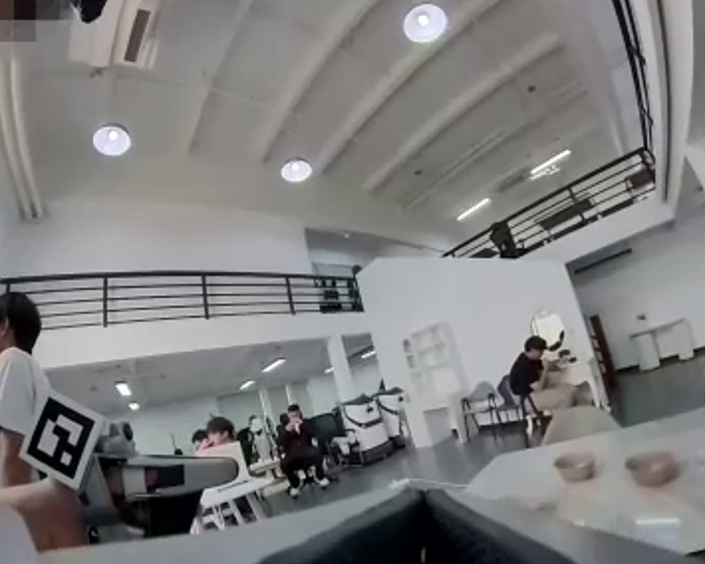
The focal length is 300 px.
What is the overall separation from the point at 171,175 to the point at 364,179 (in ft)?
15.034

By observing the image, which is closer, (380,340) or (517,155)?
(380,340)

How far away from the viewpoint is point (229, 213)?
6.227 m

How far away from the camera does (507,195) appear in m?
8.508

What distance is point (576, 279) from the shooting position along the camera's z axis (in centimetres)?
520.6

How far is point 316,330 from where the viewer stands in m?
5.775

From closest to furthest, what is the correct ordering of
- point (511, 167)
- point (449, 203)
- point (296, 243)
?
point (296, 243)
point (511, 167)
point (449, 203)

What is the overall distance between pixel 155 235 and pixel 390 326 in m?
4.690

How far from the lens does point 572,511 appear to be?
0.390 m

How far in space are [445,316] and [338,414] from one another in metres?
2.499

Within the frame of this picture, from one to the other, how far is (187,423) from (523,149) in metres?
11.836

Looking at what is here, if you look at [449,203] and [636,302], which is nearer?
[636,302]

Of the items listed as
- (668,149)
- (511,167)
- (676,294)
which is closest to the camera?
(668,149)

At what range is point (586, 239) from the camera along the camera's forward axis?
4272 millimetres

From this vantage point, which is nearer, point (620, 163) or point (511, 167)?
point (620, 163)

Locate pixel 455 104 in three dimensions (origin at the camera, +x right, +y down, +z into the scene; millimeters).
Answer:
(2077, -4020, 6072)

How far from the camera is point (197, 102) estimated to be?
501.8 centimetres

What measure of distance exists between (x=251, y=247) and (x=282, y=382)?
12.272ft

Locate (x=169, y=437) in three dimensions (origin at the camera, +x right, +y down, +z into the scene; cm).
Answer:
(-503.5, 382.5, 695.2)

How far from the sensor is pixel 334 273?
7719mm

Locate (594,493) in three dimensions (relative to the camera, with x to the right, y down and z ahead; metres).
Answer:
(0.524, 0.461, 0.414)

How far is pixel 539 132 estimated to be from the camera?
22.177ft

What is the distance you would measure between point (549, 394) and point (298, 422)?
133.39 inches
